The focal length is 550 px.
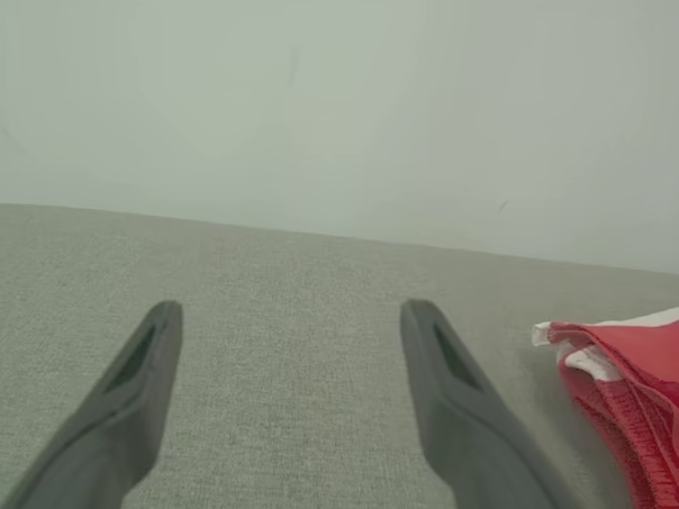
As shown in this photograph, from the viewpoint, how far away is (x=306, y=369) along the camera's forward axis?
0.301m

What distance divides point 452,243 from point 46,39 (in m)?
0.523

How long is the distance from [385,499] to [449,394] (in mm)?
173

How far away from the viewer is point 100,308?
1.068ft

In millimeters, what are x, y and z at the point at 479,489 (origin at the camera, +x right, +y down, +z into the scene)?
(19, 32, 72)

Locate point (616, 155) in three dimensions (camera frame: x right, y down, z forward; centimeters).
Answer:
(32.2, -11.4, 67.7)

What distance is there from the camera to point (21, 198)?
633 millimetres

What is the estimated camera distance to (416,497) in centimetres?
23.7

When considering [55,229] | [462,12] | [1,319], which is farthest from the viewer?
[462,12]

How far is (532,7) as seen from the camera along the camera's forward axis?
0.608 meters

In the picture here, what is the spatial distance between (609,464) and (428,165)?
44.2 centimetres

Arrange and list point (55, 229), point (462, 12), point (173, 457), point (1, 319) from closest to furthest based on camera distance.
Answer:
point (173, 457), point (1, 319), point (55, 229), point (462, 12)

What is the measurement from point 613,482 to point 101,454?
10.52 inches

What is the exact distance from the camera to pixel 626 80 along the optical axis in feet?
2.113

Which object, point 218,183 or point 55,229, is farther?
point 218,183

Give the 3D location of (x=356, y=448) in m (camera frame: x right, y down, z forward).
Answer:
(0.008, 0.093, 0.256)

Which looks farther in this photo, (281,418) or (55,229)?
(55,229)

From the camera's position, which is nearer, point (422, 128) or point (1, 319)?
point (1, 319)

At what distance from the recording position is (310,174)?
0.656 metres

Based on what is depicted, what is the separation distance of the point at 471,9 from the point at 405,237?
0.259 m

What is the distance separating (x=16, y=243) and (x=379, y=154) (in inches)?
15.87

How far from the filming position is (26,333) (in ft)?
0.967

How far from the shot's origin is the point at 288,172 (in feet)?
2.140
